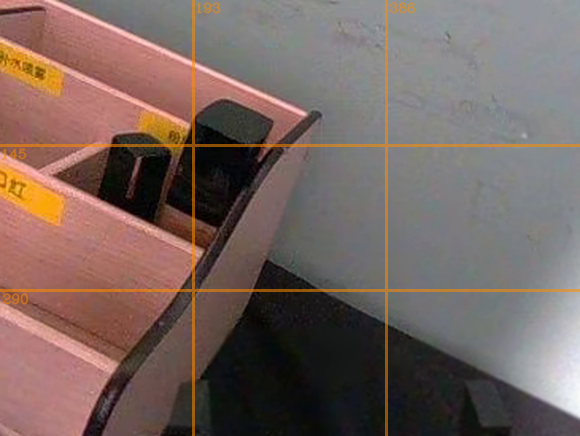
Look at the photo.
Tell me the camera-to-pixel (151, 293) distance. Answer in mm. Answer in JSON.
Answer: {"answer_mm": 258}
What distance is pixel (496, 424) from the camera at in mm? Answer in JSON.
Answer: {"answer_mm": 144}
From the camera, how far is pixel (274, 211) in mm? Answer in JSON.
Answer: {"answer_mm": 324}
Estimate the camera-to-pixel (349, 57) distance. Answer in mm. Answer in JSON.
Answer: {"answer_mm": 387}
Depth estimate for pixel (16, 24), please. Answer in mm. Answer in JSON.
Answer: {"answer_mm": 329}
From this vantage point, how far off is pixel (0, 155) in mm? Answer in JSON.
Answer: {"answer_mm": 256}
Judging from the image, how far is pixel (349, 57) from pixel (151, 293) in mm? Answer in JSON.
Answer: {"answer_mm": 206}
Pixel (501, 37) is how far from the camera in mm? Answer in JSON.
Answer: {"answer_mm": 354}
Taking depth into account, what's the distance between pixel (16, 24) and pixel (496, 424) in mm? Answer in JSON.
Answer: {"answer_mm": 305}
